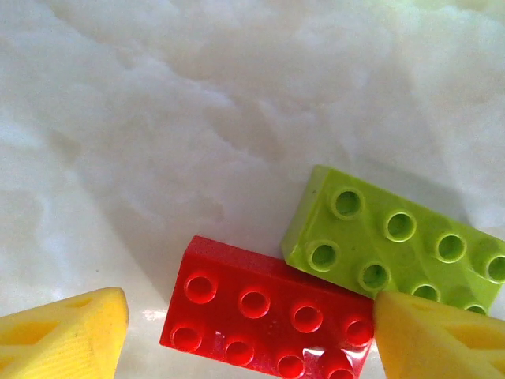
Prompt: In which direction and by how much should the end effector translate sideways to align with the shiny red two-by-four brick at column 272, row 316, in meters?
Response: Right by 0.007 m

